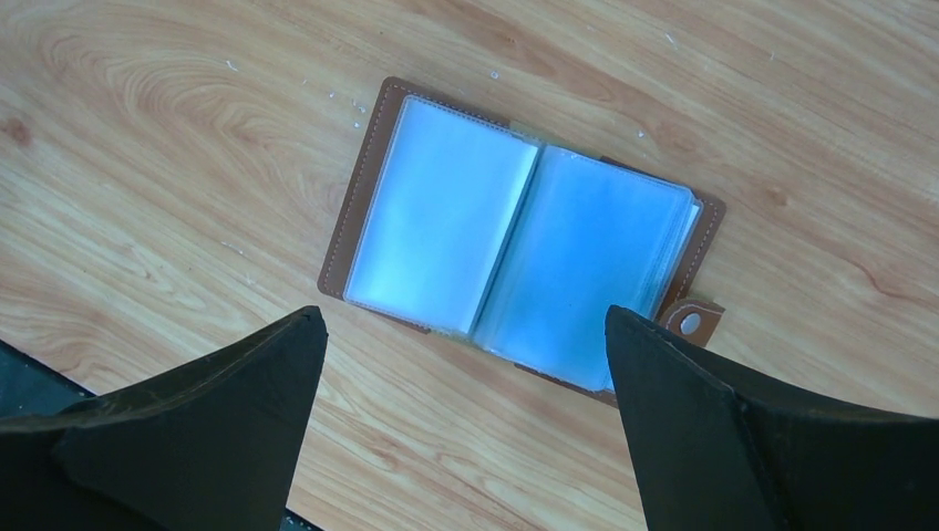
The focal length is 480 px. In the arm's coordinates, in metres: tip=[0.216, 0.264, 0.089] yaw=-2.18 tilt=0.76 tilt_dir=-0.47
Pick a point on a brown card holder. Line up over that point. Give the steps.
Brown card holder: pixel (689, 315)
Going straight down, the gripper lands at: (472, 285)
Offset right in the image ≈ 0.087 m
Offset up in the image ≈ -0.008 m
Image right, in the arm's axes = (cos(yaw), sin(yaw)) = (cos(-2.18), sin(-2.18)) = (-0.572, -0.820)
Image up, in the arm's axes = (-sin(yaw), cos(yaw)) = (0.820, -0.572)
Move = offset right · image right + offset up · image up = 0.087 · (-0.572, -0.820) + (-0.008) · (0.820, -0.572) = (-0.056, -0.067) m
New position = tip + move = (0.216, 0.264) + (-0.056, -0.067) = (0.160, 0.197) m
Distance to move = √((-0.056)² + (-0.067)²) = 0.087 m
Lined up to begin with (within 0.02 m)? 0.087 ≥ 0.02, so no
